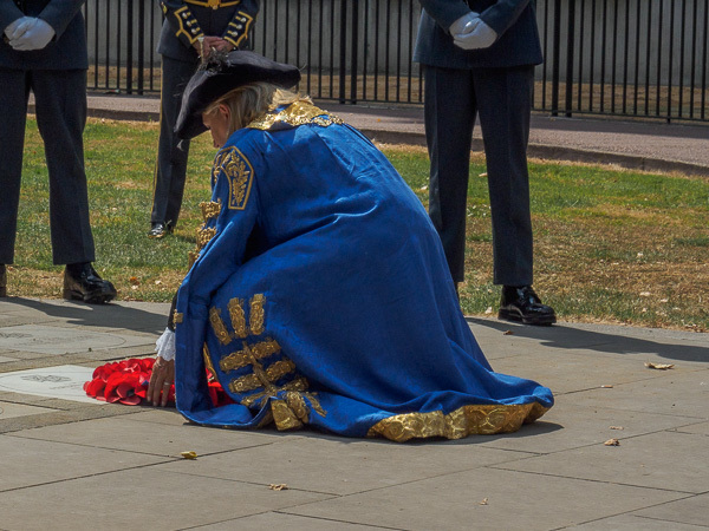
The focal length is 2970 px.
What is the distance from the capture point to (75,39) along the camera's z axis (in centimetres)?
1508

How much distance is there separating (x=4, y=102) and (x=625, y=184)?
1169 centimetres

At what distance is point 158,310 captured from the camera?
48.5 ft

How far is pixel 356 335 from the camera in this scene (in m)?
9.79

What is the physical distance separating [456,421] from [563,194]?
15487mm

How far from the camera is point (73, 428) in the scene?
952 cm

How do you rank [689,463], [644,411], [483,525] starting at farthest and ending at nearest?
1. [644,411]
2. [689,463]
3. [483,525]

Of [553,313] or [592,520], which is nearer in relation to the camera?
[592,520]

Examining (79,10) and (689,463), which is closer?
(689,463)

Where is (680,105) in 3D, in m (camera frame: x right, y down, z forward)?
(3.94, -1.94, 35.97)

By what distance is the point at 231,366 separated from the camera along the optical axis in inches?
393

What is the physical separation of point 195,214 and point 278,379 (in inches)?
486

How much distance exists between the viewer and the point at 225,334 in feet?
32.7

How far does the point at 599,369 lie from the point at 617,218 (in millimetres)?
10733

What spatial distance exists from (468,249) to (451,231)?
5055mm

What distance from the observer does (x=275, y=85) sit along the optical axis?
10.5m

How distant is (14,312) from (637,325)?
3046 mm

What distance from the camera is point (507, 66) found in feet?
46.9

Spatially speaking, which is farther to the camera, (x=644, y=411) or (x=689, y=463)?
(x=644, y=411)

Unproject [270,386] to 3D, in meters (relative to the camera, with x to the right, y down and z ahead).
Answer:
(-0.28, 0.40, 9.86)

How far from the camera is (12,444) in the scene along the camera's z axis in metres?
8.95

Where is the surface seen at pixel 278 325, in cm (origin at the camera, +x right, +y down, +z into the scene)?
(-25, 20, 980)

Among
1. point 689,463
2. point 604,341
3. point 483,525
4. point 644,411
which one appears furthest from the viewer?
point 604,341
